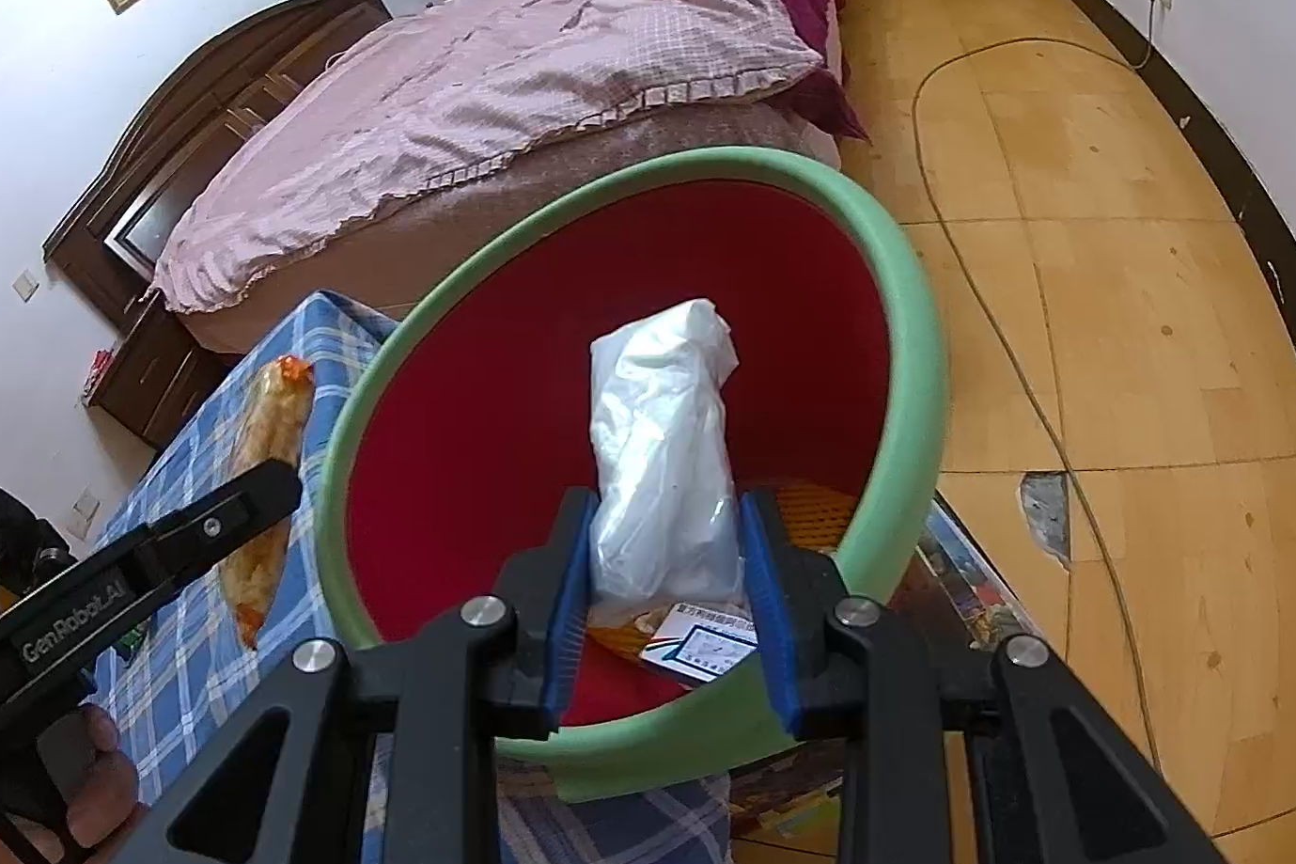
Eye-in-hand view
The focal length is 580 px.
* **the white plastic wrapper at (665,521) - width:** 27 mm
* **farther object (the pink cover at (665,12) | the white plastic wrapper at (665,521)):** the pink cover
